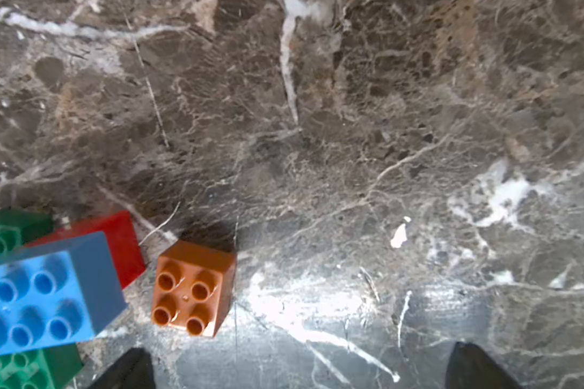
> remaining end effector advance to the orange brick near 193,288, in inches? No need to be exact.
Around 2 inches.
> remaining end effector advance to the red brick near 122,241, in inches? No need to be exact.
Around 3 inches.
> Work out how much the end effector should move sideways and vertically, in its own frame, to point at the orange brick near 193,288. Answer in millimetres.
Left: 50 millimetres / down: 32 millimetres.
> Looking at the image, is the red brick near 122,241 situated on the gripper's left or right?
Left.
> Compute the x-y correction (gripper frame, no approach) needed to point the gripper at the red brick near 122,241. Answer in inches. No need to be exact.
Left: 4 inches / down: 1 inch.
